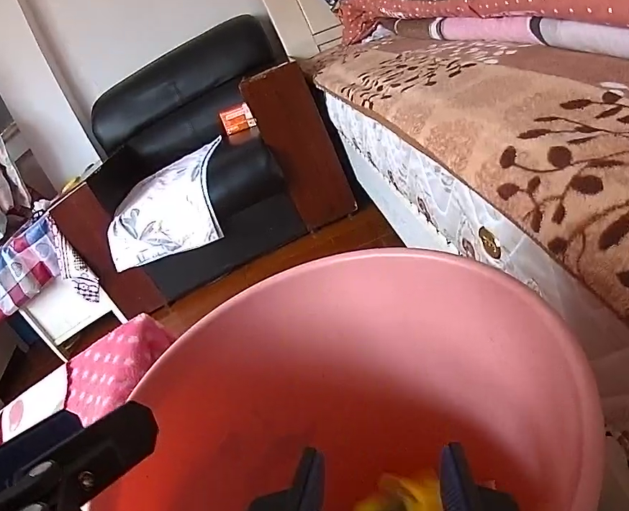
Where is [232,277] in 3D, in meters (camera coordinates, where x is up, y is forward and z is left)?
(-0.066, 1.448, 0.269)

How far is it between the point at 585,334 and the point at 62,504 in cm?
29.3

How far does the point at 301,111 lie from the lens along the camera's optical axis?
1262 mm

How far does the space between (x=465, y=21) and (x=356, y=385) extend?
2.634 feet

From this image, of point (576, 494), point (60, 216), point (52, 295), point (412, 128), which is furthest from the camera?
point (52, 295)

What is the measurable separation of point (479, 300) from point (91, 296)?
150.5 cm

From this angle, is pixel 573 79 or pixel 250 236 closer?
pixel 573 79

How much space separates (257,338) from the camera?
0.252m

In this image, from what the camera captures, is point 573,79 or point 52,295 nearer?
point 573,79

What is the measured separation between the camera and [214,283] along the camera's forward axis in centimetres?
147.2

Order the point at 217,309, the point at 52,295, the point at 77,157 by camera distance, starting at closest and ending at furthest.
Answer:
the point at 217,309 → the point at 52,295 → the point at 77,157

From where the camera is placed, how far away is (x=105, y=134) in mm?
1700

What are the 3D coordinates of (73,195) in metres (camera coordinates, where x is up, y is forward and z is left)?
(0.225, 1.272, 0.774)

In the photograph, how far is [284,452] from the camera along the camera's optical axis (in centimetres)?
27.2

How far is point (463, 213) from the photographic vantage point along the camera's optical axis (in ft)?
1.575

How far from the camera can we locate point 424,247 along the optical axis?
0.815 meters

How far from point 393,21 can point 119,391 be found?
1.328 metres

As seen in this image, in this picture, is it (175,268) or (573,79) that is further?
(175,268)

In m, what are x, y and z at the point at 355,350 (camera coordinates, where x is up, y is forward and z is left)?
(-0.055, 0.253, -0.024)

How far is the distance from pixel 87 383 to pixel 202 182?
105.0 cm

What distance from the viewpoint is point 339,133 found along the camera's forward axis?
130.8cm

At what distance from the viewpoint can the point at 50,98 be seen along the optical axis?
5.447 ft

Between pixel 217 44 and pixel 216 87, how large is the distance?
19.1 cm
